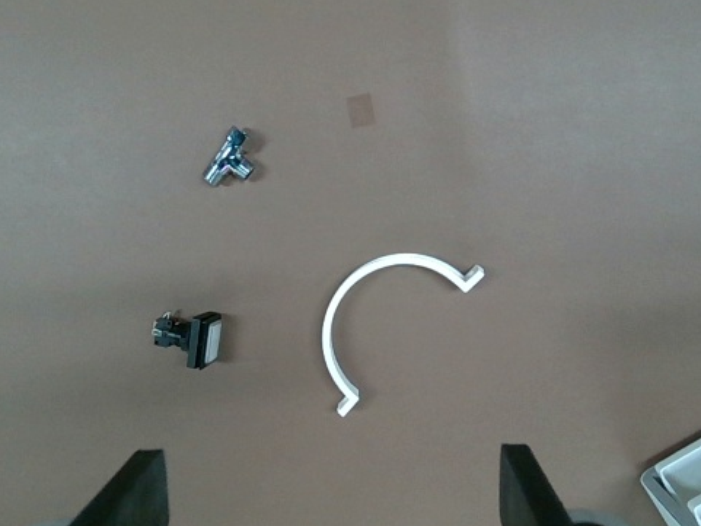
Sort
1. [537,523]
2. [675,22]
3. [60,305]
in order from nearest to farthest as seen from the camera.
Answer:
[537,523] → [675,22] → [60,305]

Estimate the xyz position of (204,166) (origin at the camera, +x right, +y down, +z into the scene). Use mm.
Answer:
(-141, -93, 550)

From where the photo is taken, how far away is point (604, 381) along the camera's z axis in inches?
22.13

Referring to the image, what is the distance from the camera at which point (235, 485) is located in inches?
23.44

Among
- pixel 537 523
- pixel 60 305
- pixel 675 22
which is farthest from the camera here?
pixel 60 305

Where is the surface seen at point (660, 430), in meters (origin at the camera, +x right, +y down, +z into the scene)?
(0.317, 0.171, 0.567)

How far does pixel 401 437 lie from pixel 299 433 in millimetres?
104

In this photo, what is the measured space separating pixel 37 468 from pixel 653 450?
63.7 centimetres

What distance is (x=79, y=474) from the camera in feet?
1.970

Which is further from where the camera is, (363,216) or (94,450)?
(94,450)

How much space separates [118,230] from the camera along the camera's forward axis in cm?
56.3

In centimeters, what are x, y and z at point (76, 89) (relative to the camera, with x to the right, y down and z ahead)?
(-26.3, -16.7, 54.5)

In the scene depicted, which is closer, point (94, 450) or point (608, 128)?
point (608, 128)

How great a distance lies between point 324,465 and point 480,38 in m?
0.451

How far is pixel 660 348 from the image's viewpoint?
0.555m

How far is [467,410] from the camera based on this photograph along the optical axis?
573 millimetres

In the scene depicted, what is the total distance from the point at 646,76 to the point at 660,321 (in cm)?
24.0

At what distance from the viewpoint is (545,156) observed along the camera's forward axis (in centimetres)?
53.4

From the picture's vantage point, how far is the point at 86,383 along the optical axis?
0.587 meters

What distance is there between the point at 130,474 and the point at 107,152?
480mm

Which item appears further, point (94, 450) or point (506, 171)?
point (94, 450)

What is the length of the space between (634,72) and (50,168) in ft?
1.876

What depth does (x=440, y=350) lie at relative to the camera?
0.565 m
